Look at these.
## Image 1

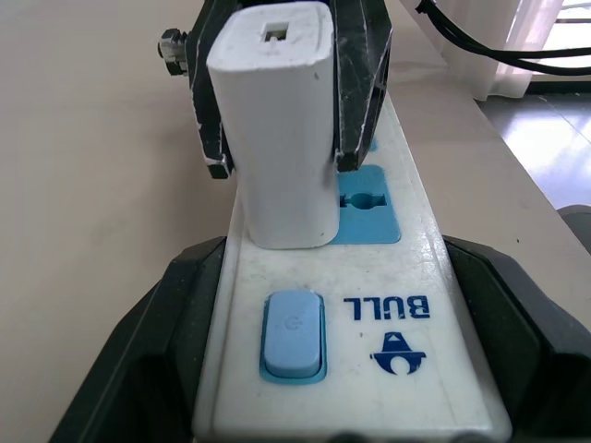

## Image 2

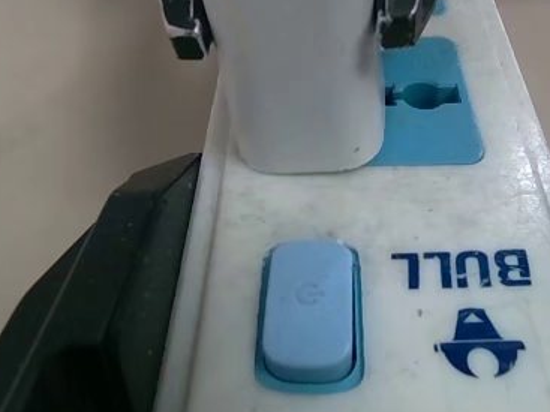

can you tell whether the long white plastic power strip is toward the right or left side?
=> right
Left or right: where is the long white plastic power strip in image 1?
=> right
